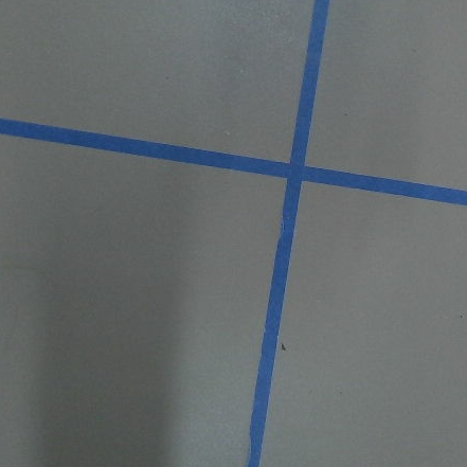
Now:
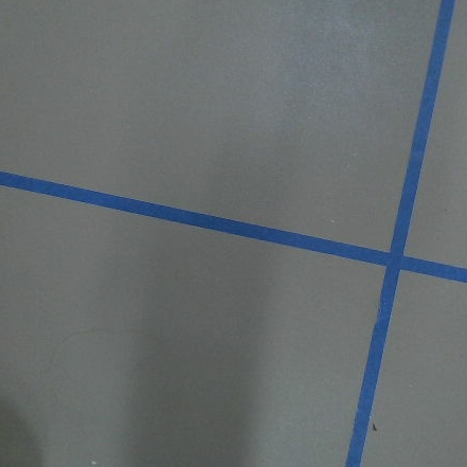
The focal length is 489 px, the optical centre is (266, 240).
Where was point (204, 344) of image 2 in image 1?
[96, 275]
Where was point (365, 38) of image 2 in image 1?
out of view
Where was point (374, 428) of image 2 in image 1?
[282, 347]
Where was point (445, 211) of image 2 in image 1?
[346, 117]
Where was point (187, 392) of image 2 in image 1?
[81, 328]
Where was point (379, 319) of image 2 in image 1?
[283, 235]
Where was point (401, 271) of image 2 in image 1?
[303, 182]
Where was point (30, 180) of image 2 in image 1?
out of view
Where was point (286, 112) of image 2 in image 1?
[170, 14]
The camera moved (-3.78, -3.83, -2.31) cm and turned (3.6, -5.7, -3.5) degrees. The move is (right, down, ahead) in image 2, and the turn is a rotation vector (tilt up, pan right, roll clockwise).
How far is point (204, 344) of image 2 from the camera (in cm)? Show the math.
In image 1: (96, 275)
Lens distortion: small
Without the rotation = (96, 275) rotated by (-3.6, 5.7, 3.5) degrees = (145, 296)
Shift in x = 145 − 204 = -59 px
Pixels from centre = 145 − 266 = -121 px
Depth = (focal length × move right − pixels from centre × move ahead) ÷ shift = (489 × (-3.78) − (-121) × (-2.31)) ÷ (-59) = (-1848.42 − 279.51) ÷ (-59) = -2127.93 ÷ (-59) = 36.1 cm
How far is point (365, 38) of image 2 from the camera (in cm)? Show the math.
In image 1: out of view, so can't triangulate
Depth ≈ 36.5 cm
